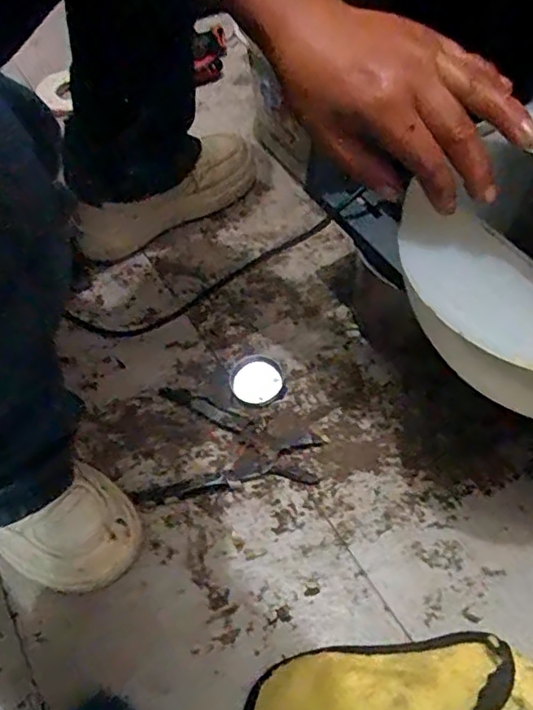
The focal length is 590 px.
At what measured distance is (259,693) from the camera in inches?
17.80

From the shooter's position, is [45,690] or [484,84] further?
[45,690]

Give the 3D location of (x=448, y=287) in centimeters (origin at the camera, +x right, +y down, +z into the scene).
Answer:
(10.7, -4.0, 34.2)

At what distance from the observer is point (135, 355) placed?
63.7cm

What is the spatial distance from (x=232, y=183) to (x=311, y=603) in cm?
49.9

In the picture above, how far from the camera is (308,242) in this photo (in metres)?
0.71

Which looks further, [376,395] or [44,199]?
[376,395]

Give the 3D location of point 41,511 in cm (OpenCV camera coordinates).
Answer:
(-18.4, 12.8, 48.2)

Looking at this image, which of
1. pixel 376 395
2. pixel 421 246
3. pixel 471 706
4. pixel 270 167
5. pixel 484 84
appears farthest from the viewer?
pixel 270 167

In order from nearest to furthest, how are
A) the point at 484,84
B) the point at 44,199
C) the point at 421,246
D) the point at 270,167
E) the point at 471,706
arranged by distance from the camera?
1. the point at 484,84
2. the point at 421,246
3. the point at 471,706
4. the point at 44,199
5. the point at 270,167

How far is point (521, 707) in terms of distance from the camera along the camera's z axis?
434mm

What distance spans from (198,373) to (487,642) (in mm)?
358

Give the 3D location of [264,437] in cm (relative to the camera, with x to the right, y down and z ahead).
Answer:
(-0.2, 8.0, 57.1)

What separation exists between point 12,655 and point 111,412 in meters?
0.23

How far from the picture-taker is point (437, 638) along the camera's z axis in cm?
46.9

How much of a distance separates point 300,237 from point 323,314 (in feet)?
0.41

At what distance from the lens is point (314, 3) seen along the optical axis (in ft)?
1.07

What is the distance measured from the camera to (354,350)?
24.57 inches

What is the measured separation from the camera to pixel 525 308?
340 millimetres

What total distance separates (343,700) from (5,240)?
18.20 inches

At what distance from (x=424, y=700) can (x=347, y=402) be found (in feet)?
0.86

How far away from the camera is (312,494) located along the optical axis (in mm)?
541
